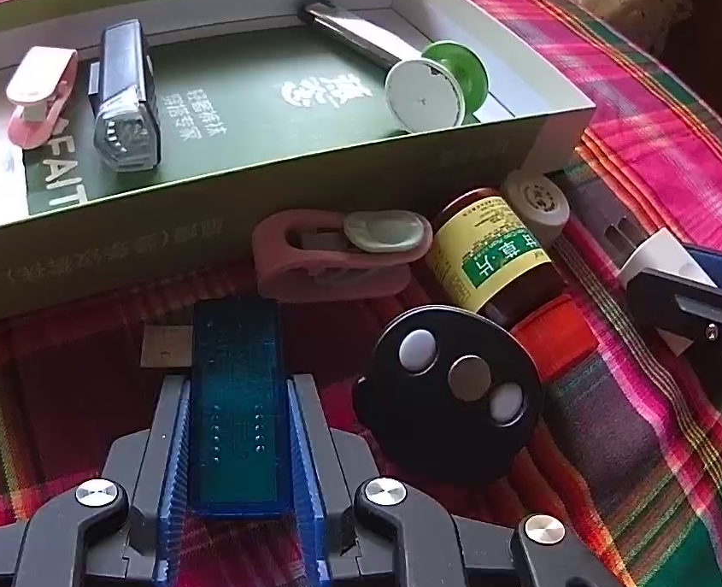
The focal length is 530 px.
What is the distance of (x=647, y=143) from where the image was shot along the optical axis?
0.263 metres

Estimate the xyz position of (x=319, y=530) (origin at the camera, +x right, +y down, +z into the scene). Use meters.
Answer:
(-0.005, 0.036, 0.075)

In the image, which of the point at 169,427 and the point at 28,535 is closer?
the point at 28,535

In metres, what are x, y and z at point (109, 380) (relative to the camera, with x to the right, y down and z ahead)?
(-0.064, 0.024, 0.123)

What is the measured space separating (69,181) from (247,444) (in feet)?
0.362

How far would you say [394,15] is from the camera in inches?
10.75

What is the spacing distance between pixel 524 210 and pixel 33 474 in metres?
0.164

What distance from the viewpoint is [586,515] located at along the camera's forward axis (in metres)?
0.132

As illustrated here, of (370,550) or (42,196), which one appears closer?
(370,550)

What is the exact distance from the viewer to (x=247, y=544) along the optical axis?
110 millimetres

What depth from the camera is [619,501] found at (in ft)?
0.449

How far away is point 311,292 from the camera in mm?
145

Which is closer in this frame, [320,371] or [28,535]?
[28,535]

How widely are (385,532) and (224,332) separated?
0.210 ft

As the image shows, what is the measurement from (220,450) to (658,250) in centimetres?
16.4

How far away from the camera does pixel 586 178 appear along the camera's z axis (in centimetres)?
22.4

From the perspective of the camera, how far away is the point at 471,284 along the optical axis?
141 millimetres
